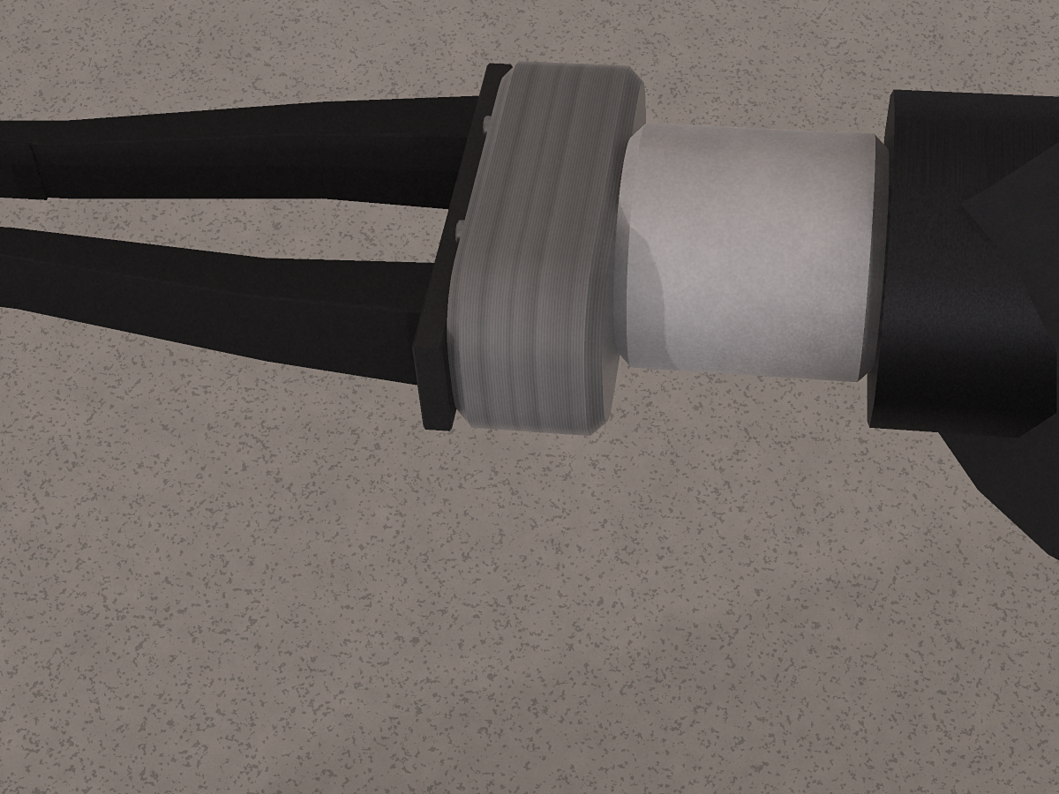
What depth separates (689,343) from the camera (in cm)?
37.8

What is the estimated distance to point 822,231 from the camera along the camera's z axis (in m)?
0.36

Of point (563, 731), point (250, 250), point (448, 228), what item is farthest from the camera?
point (250, 250)

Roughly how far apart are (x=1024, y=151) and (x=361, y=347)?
136 mm

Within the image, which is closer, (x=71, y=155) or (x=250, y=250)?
(x=71, y=155)

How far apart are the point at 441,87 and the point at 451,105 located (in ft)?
5.51

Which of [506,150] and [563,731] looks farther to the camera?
[563,731]

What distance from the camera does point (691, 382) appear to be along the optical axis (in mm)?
1843

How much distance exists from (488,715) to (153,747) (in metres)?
0.29

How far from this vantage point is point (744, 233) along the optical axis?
36.7 centimetres

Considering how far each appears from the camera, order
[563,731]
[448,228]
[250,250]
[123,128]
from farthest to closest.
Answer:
[250,250] > [563,731] > [123,128] > [448,228]

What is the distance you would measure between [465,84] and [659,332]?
68.14 inches

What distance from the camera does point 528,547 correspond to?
173.8cm

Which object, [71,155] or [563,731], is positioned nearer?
[71,155]

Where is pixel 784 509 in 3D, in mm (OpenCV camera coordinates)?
(241, 106, 1760)

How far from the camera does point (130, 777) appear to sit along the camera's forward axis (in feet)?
5.28

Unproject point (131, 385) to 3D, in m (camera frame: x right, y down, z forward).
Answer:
(-0.393, -0.012, 1.843)

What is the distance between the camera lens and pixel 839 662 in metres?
1.67

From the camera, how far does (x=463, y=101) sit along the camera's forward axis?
0.42 m

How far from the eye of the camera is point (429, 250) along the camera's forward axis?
1.94 metres

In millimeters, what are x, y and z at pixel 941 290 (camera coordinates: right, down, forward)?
(78, -20, 354)

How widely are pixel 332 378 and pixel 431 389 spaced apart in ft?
4.88

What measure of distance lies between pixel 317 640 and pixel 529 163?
1.34 m
